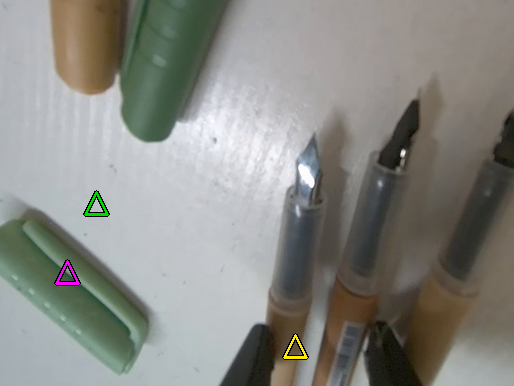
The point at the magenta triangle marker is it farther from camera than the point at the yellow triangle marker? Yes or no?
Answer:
Yes.
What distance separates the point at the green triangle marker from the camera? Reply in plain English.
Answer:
Estimated at 11.7 centimeters.
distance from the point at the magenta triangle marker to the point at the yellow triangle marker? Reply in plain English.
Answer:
roughly 7.5 centimeters
